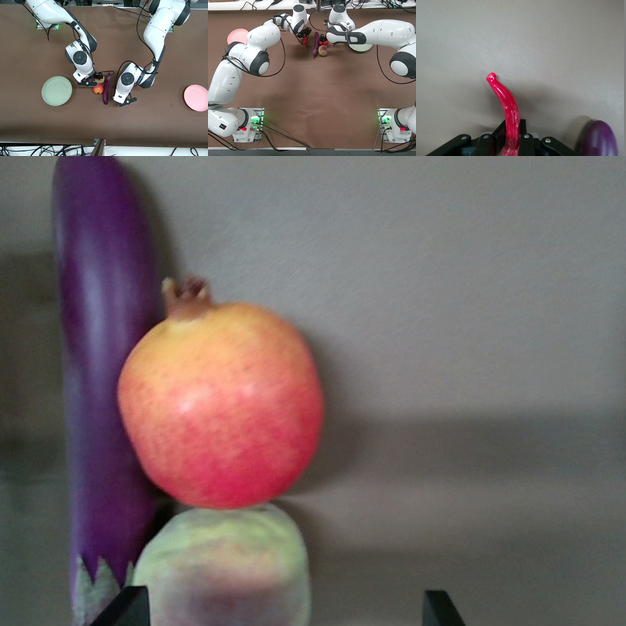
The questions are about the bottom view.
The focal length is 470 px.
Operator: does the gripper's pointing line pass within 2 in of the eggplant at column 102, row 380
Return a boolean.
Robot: false
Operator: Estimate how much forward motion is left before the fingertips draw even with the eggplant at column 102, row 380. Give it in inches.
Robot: 1.5 in
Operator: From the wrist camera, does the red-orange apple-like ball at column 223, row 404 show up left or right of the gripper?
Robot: left
